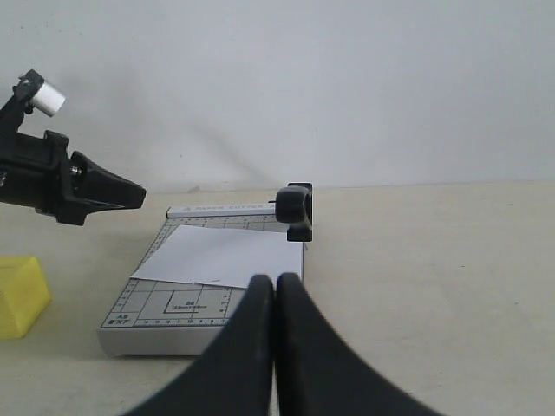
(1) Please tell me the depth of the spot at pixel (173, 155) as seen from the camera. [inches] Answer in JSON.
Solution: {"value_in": 28.4}
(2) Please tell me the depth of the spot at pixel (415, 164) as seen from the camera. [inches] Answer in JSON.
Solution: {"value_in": 26.9}
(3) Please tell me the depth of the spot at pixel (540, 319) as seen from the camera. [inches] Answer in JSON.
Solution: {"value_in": 15.9}
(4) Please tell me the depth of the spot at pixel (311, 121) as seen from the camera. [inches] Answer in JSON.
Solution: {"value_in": 26.3}
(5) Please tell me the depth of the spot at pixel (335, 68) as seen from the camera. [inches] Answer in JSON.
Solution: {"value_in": 24.8}
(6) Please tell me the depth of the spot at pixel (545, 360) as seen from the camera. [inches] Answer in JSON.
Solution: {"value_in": 14.3}
